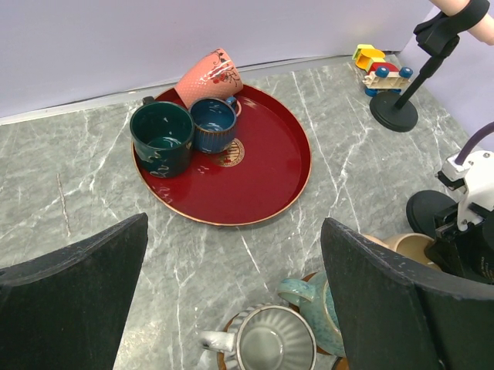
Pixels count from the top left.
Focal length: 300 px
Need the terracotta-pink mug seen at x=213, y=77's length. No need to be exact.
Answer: 0.10m
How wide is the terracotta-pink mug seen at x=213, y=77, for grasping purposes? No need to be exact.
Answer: 0.07m
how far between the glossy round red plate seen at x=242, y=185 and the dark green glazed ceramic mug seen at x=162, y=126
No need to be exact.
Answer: 0.16m
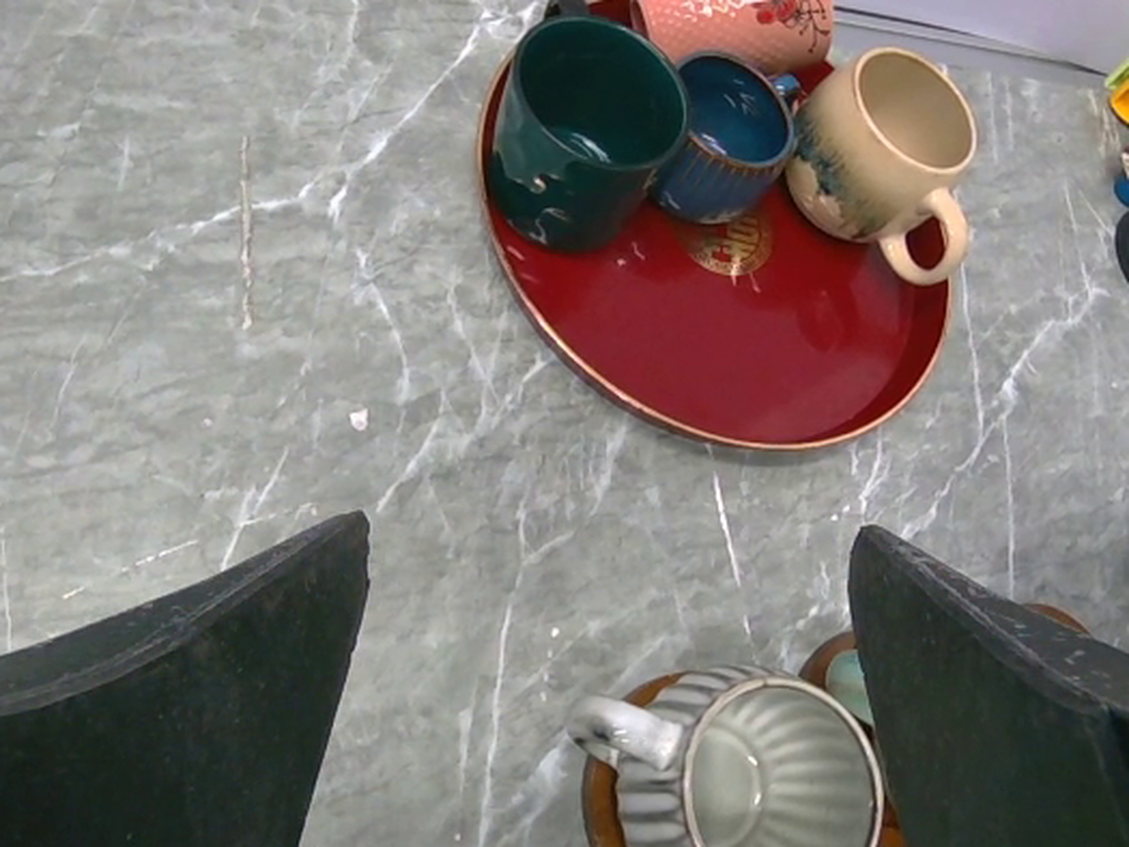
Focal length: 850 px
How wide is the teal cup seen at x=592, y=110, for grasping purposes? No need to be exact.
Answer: 0.08m
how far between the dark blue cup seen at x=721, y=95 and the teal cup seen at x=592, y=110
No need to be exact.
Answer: 0.08m
